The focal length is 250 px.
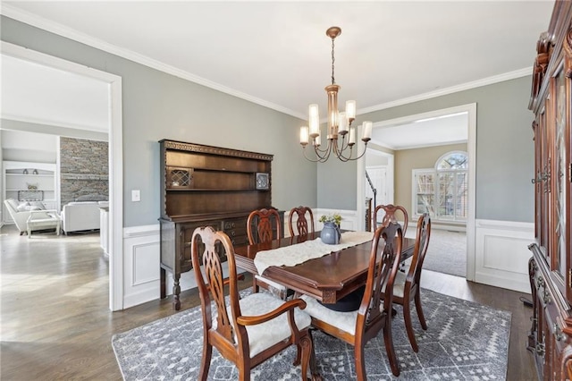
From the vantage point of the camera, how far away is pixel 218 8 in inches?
77.0

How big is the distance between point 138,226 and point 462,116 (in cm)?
585

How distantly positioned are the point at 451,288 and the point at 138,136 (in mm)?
4145

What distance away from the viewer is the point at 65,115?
5.27 m

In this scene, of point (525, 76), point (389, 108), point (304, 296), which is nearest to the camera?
point (304, 296)

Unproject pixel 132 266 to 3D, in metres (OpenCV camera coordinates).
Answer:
(-1.66, 0.82, 2.68)

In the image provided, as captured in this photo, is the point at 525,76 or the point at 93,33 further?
the point at 525,76

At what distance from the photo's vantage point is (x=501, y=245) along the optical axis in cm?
314

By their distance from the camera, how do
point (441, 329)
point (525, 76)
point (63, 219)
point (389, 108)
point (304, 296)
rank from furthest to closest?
point (63, 219) > point (389, 108) > point (525, 76) > point (441, 329) > point (304, 296)

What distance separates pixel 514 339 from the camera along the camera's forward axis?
205 cm

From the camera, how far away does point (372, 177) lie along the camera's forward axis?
8.79m

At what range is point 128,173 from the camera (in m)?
2.65

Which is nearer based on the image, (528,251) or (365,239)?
(365,239)

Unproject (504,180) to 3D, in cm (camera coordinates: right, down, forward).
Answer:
(276, -13, 312)

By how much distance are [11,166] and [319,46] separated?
10861 millimetres

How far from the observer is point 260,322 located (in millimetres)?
1199

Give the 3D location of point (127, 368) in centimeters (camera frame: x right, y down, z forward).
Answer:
(-110, 124, 172)

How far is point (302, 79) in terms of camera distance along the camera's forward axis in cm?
319

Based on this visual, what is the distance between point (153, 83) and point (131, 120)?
1.68 ft

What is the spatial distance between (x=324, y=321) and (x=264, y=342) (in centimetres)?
43

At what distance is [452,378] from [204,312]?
166 cm

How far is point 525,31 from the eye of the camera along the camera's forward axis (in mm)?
2236

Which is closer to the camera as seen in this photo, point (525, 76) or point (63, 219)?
point (525, 76)
